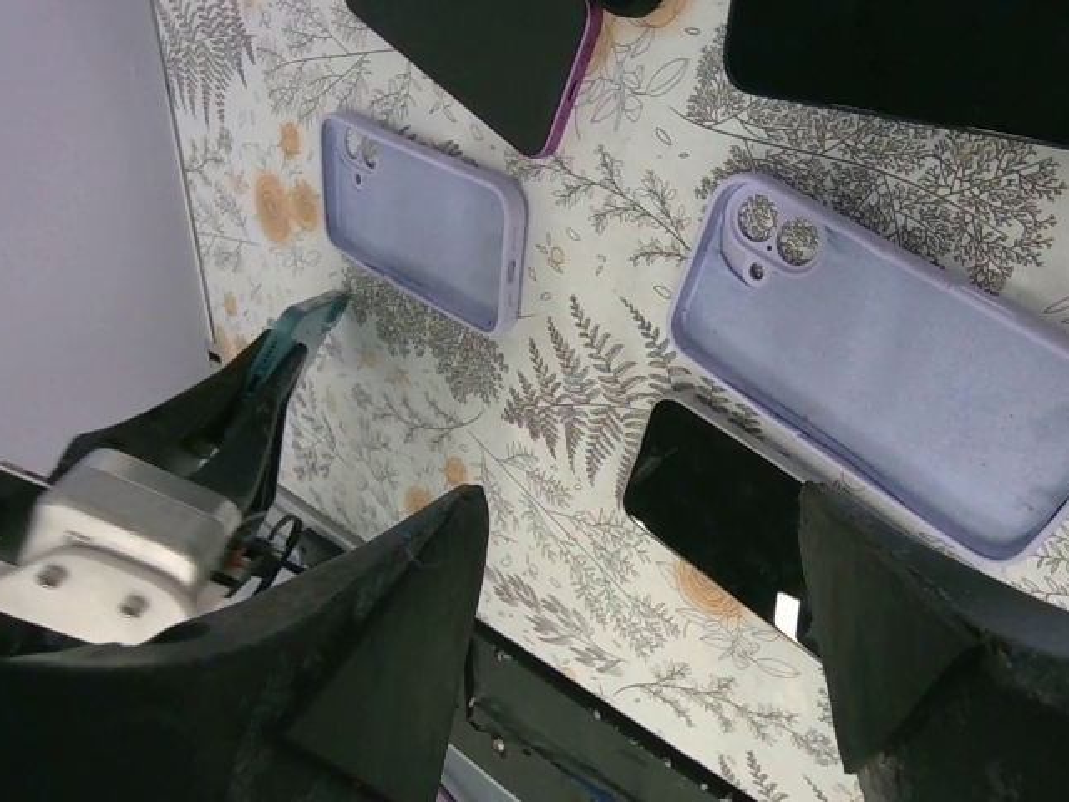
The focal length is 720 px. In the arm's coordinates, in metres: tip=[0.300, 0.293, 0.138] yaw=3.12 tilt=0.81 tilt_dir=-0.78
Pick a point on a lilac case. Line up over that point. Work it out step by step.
Lilac case: at (979, 416)
Where the gripper would land: (876, 358)
Error right in the picture ≈ 0.035 m
Error up in the picture ≈ -0.014 m
Picture right, in the arm's axes = (cos(yaw), sin(yaw)) = (cos(3.12), sin(3.12)) = (-1.000, 0.022)
Picture up, in the arm's axes = (-sin(yaw), cos(yaw)) = (-0.022, -1.000)
Move = error right * picture right + error up * picture up = 0.035 * (-1.000, 0.022) + (-0.014) * (-0.022, -1.000) = (-0.035, 0.015) m
Goal = tip + move = (0.300, 0.293) + (-0.035, 0.015) = (0.265, 0.308) m
Distance to move = sqrt((-0.035)^2 + 0.015^2) = 0.038 m
Already lined up (within 0.02 m)? 0.038 >= 0.02, so no
